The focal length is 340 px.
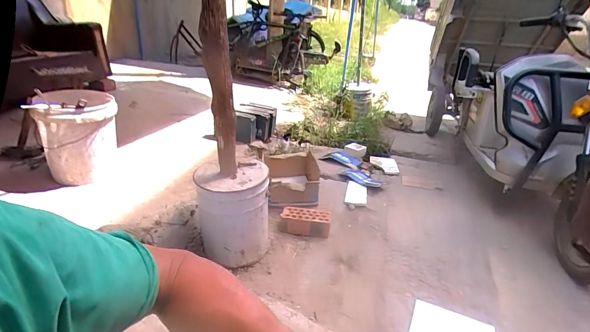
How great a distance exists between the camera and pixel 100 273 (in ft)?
0.958

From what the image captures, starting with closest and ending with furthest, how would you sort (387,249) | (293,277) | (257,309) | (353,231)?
(257,309) → (293,277) → (387,249) → (353,231)

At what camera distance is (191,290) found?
36.9cm

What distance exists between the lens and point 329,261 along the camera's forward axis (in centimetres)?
150.0

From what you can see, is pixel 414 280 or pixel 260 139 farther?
pixel 260 139

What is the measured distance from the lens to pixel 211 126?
8.034 feet

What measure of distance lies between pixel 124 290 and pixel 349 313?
111.1cm

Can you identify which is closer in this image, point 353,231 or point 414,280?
point 414,280

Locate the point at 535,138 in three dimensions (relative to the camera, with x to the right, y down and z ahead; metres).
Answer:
(1.189, -0.135, 1.667)

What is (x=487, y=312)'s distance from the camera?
1.309 m

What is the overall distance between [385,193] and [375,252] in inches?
27.27

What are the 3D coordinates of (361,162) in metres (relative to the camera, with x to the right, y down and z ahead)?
(0.519, -0.025, 2.636)

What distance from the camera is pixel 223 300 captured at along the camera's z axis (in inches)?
14.14

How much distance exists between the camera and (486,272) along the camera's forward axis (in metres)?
1.547

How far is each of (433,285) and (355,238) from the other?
1.362 feet

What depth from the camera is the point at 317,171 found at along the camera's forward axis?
1.966m

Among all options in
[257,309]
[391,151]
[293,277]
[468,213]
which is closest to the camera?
[257,309]

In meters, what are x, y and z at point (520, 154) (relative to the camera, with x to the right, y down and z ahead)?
(1.161, -0.061, 1.736)

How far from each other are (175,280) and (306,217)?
1.325 meters

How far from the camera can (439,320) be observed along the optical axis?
1250mm

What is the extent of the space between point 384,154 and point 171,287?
267.7 centimetres

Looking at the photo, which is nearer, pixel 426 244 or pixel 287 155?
pixel 426 244

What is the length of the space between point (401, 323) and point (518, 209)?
3.577 ft
